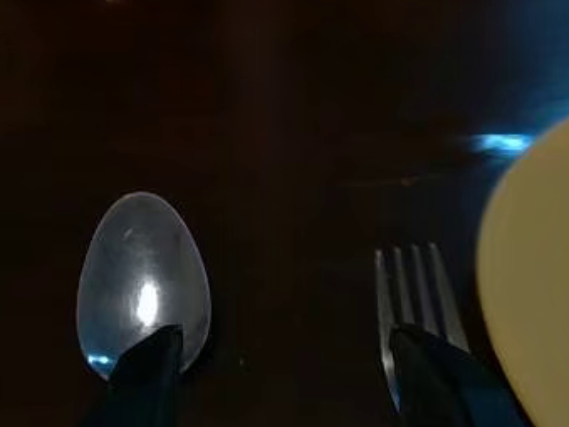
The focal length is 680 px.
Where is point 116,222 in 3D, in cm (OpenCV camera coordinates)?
(-4.3, 0.2, 17.0)

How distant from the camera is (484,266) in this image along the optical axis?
0.175 metres

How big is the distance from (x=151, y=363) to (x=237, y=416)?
0.309 ft

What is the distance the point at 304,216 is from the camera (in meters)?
0.220

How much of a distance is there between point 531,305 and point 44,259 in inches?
5.66

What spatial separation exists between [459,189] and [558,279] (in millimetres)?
55

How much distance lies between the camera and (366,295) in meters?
0.195

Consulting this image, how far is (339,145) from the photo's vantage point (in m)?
0.246

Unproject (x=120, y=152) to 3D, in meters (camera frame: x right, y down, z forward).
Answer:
(-0.062, -0.023, 0.255)

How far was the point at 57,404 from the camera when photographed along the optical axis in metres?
0.172

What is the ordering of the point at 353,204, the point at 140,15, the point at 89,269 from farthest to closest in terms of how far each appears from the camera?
the point at 140,15
the point at 353,204
the point at 89,269

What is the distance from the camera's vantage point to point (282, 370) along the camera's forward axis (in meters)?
0.177

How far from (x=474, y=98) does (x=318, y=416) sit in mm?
147

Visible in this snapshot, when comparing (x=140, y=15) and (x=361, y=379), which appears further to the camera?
(x=140, y=15)

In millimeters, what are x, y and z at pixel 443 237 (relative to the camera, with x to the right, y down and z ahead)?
(46, 7, 207)

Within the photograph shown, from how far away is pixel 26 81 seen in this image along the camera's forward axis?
30.6 centimetres

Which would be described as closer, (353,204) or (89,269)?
(89,269)

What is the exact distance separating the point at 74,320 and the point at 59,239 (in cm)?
3.8

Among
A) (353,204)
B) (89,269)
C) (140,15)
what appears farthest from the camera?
(140,15)

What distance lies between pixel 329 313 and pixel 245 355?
0.027 metres

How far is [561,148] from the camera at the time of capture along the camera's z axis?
0.676 feet

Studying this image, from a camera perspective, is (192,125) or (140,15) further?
(140,15)

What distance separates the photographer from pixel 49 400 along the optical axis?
0.569 feet
